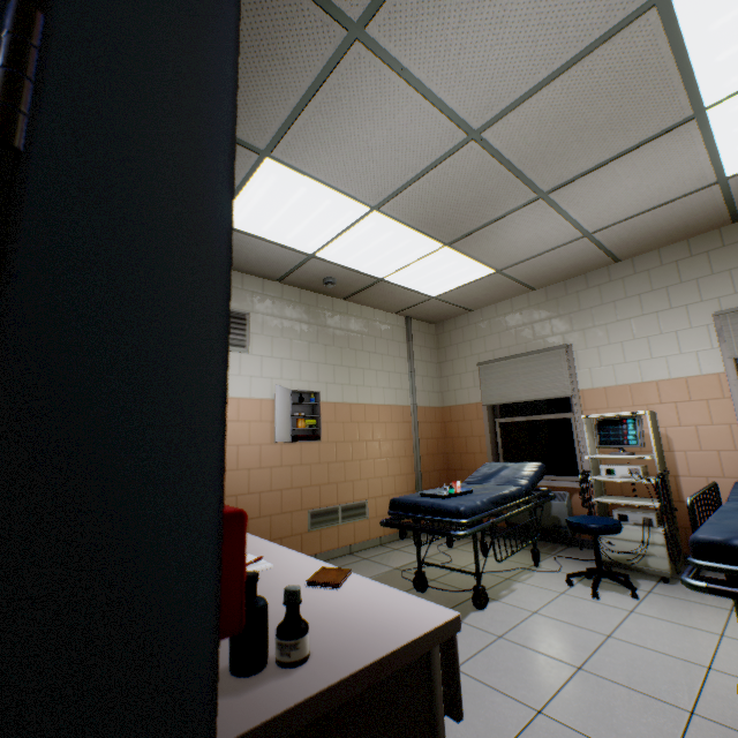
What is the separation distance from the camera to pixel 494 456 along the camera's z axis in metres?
5.39

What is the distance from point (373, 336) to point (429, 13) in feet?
12.7

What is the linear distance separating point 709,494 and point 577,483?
2013mm

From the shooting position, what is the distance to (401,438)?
17.9ft

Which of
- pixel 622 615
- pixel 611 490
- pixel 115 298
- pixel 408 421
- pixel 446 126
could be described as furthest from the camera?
pixel 408 421

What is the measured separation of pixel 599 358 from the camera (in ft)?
14.6

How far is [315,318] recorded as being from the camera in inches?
189

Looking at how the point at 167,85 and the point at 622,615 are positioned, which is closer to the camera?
the point at 167,85

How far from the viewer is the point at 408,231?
139 inches

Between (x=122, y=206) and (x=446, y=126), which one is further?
(x=446, y=126)

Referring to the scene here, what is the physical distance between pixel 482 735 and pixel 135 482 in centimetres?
217

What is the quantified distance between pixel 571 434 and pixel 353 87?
14.6 feet

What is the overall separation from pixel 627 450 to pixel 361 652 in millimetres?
4411

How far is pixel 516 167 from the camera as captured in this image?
278 centimetres

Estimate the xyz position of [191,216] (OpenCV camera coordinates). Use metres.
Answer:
(-0.21, -0.18, 0.45)

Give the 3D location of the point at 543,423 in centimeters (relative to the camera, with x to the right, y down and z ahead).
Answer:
(236, 74, 499)

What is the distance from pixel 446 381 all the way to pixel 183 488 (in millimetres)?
5934

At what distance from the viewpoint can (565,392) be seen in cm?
462

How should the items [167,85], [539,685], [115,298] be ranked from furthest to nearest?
1. [539,685]
2. [167,85]
3. [115,298]

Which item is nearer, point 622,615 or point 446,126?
point 446,126

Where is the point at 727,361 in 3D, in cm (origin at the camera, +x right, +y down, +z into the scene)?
(348, -7, 358)

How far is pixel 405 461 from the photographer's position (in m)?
5.41

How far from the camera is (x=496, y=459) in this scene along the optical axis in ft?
17.7
